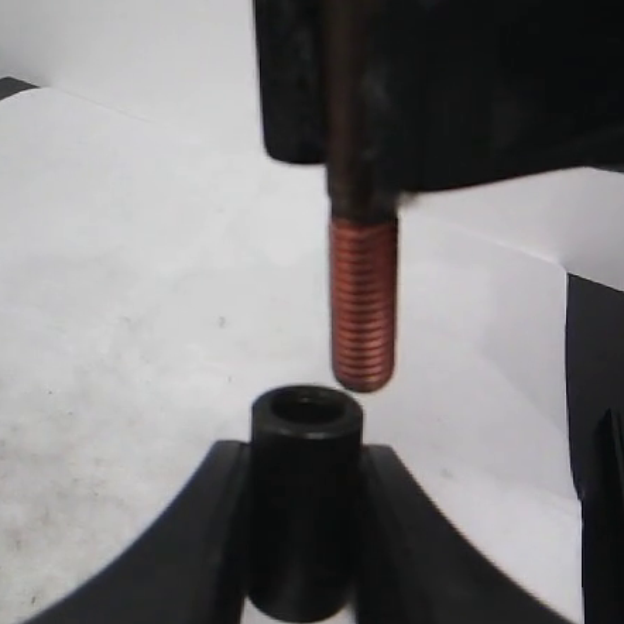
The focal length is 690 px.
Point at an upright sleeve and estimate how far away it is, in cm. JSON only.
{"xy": [305, 439], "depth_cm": 10.1}
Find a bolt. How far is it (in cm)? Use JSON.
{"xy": [362, 302], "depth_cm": 9.7}
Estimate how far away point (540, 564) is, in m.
0.370
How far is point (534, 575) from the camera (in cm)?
36.3
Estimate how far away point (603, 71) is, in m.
0.103
